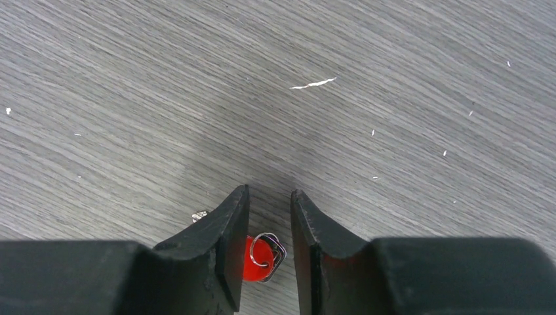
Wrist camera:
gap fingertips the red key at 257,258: 1.3 inches
